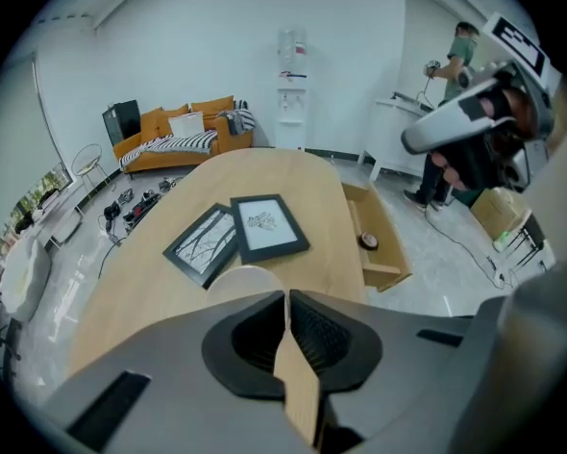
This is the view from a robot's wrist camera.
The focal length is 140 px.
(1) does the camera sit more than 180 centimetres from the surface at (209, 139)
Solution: No.
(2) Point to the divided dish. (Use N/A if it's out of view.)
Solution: N/A
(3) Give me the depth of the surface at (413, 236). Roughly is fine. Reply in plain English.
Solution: Looks like 82 centimetres.
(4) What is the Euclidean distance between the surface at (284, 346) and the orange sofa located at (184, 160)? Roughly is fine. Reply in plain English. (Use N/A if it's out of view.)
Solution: The distance is about 154 centimetres.
